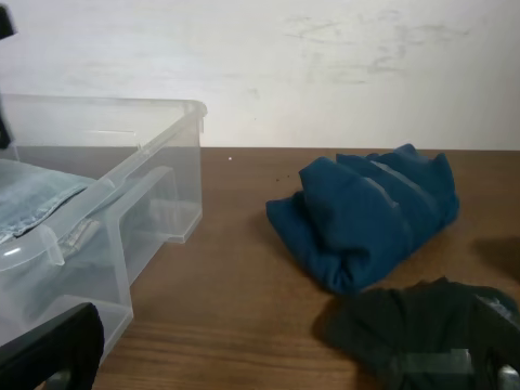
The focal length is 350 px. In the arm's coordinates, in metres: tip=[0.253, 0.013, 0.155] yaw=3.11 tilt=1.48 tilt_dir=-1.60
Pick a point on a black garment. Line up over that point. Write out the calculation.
Black garment: pixel (388, 324)
Going straight down, the gripper lands: below the picture
Error right in the picture ≈ 0.084 m
Error up in the picture ≈ 0.110 m
Picture right, in the arm's axes = (cos(yaw), sin(yaw)) = (cos(3.11), sin(3.11)) = (-1.000, 0.032)
Picture up, in the arm's axes = (-sin(yaw), cos(yaw)) = (-0.032, -1.000)
Move = error right · picture right + error up · picture up = 0.084 · (-1.000, 0.032) + 0.110 · (-0.032, -1.000) = (-0.088, -0.107) m
Target = tip + move = (0.253, 0.013) + (-0.088, -0.107) = (0.165, -0.094) m
Length of the move = √((-0.088)² + (-0.107)²) = 0.139 m
Lined up to begin with (within 0.02 m)? 0.139 ≥ 0.02, so no
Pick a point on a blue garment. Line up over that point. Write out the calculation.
Blue garment: pixel (376, 200)
Going straight down, the gripper lands: below the picture
Error right in the picture ≈ 0.090 m
Error up in the picture ≈ 0.197 m
Picture right, in the arm's axes = (cos(yaw), sin(yaw)) = (cos(3.11), sin(3.11)) = (-1.000, 0.032)
Picture up, in the arm's axes = (-sin(yaw), cos(yaw)) = (-0.032, -1.000)
Move = error right · picture right + error up · picture up = 0.090 · (-1.000, 0.032) + 0.197 · (-0.032, -1.000) = (-0.096, -0.194) m
Target = tip + move = (0.253, 0.013) + (-0.096, -0.194) = (0.157, -0.181) m
Length of the move = √((-0.096)² + (-0.194)²) = 0.216 m
Lined up to begin with (within 0.02 m)? 0.216 ≥ 0.02, so no
